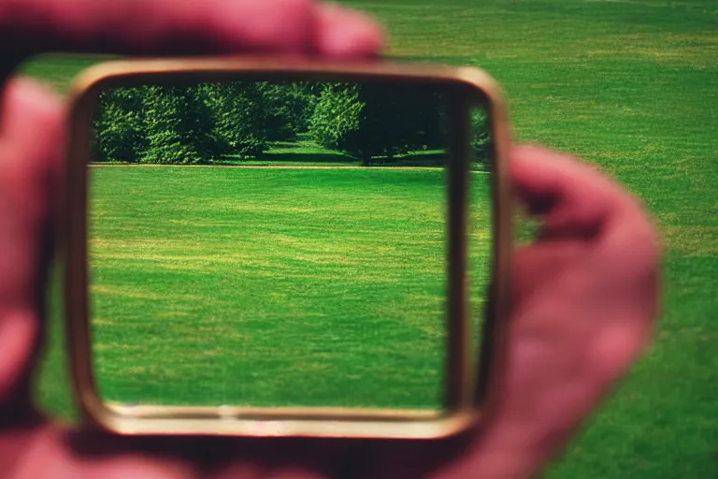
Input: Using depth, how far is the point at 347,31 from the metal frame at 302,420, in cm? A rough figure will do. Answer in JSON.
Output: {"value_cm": 7}
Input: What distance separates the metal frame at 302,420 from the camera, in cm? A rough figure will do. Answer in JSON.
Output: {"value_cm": 20}
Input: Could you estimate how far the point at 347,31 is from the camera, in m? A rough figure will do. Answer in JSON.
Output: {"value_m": 0.18}
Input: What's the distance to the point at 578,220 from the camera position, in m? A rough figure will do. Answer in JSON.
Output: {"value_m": 0.20}
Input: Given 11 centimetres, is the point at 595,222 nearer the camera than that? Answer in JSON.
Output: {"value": false}
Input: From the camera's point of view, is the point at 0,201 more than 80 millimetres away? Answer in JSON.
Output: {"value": true}
